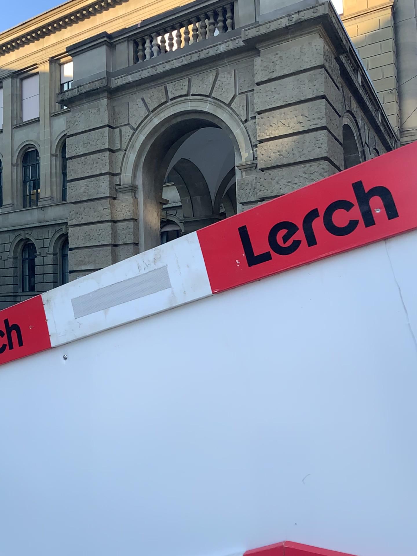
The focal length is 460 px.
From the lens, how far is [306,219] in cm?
91

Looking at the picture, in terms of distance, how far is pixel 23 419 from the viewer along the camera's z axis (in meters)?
1.30

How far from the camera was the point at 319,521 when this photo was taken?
884mm

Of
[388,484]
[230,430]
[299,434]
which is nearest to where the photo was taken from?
[388,484]

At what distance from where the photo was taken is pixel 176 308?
107 centimetres

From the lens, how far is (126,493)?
1.11 m

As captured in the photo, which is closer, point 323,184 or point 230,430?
point 323,184

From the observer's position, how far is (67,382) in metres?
1.22

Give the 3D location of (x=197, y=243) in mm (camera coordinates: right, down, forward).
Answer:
(-22, -64, 1028)

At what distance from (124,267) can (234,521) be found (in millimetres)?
613

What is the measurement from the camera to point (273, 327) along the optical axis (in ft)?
3.11

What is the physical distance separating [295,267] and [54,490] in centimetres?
89

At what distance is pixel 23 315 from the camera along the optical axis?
128cm

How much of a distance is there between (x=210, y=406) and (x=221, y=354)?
117 millimetres

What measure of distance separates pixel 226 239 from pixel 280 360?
28 cm

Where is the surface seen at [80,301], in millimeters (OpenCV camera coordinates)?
(-319, 75, 1161)

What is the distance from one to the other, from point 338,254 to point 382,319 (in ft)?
0.47

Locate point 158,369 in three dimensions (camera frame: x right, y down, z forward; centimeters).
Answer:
(-11, 23, 108)

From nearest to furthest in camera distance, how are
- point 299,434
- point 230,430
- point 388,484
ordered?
point 388,484 → point 299,434 → point 230,430

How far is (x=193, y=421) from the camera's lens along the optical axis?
1.03m

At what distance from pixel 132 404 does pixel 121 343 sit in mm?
148

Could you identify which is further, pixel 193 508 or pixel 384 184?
pixel 193 508

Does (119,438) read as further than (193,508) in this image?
Yes
